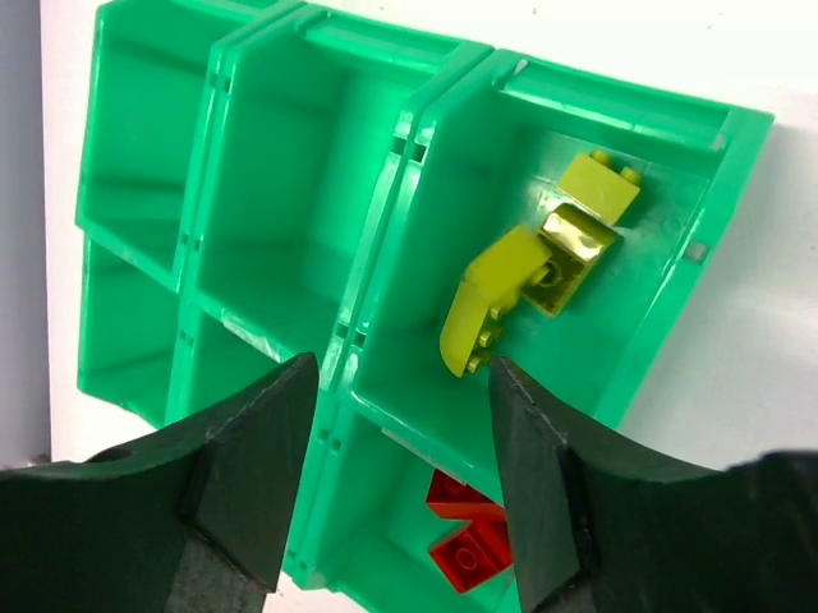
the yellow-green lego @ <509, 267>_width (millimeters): 28
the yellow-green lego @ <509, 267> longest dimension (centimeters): 8.0
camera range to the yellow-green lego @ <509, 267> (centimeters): 24.2
